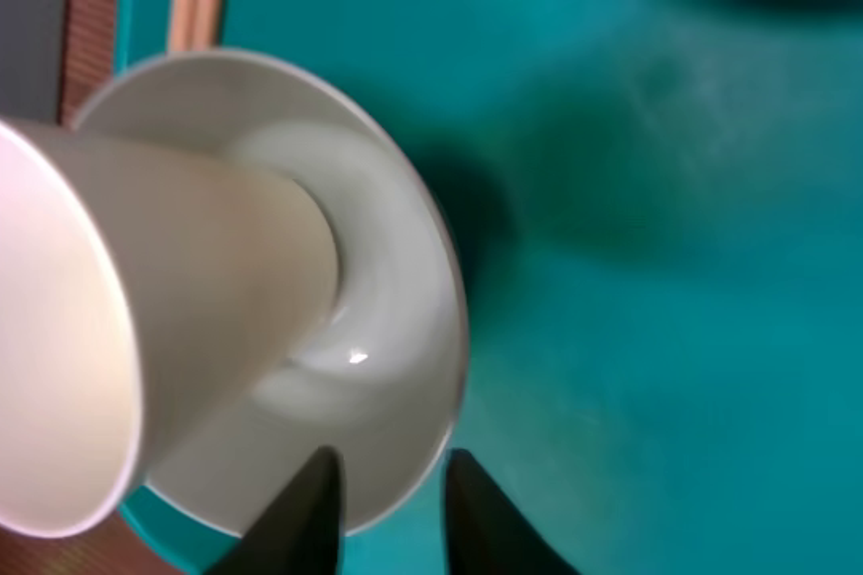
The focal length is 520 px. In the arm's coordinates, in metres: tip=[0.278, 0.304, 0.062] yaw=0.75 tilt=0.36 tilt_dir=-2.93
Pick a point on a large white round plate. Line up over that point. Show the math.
Large white round plate: pixel (365, 393)
Going straight down, the gripper lands at: (434, 396)
Offset right in the image ≈ -0.026 m
Offset up in the image ≈ -0.013 m
Image right, in the arm's axes = (cos(yaw), sin(yaw)) = (cos(0.75), sin(0.75)) = (0.732, 0.682)
Image up, in the arm's axes = (-sin(yaw), cos(yaw)) = (-0.682, 0.732)
Move = offset right × image right + offset up × image up = -0.026 × (0.732, 0.682) + (-0.013) × (-0.682, 0.732) = (-0.010, -0.027) m
New position = tip + move = (0.278, 0.304) + (-0.010, -0.027) = (0.268, 0.277) m
Distance to move = √((-0.010)² + (-0.027)²) = 0.029 m
Lined up before the move (within 0.02 m)? 0.029 ≥ 0.02, so no
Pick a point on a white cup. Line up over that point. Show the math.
White cup: pixel (112, 265)
Going straight down, the gripper lands at: (434, 396)
Offset right in the image ≈ -0.033 m
Offset up in the image ≈ 0.042 m
Image right, in the arm's axes = (cos(yaw), sin(yaw)) = (cos(0.75), sin(0.75)) = (0.732, 0.682)
Image up, in the arm's axes = (-sin(yaw), cos(yaw)) = (-0.682, 0.732)
Move = offset right × image right + offset up × image up = -0.033 × (0.732, 0.682) + 0.042 × (-0.682, 0.732) = (-0.053, 0.008) m
New position = tip + move = (0.278, 0.304) + (-0.053, 0.008) = (0.225, 0.312) m
Distance to move = √((-0.053)² + 0.008²) = 0.054 m
Lined up before the move (within 0.02 m)? 0.054 ≥ 0.02, so no
